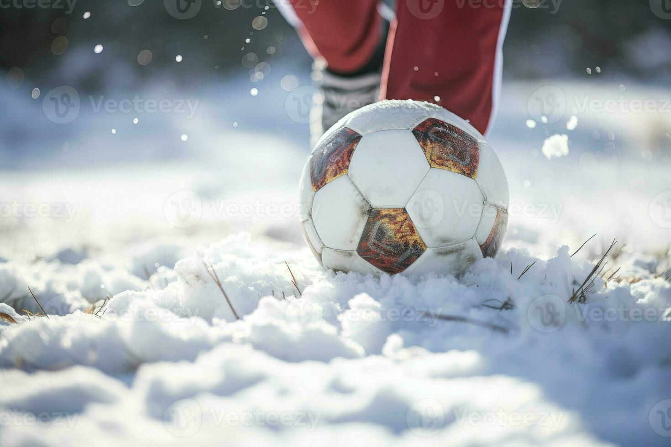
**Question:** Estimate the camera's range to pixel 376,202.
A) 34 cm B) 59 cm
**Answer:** B) 59 cm

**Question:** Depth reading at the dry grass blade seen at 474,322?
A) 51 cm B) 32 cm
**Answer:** A) 51 cm

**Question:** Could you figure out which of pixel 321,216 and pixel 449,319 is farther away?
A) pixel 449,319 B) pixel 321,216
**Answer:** B) pixel 321,216

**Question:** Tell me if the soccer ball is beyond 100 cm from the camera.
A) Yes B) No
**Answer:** B) No

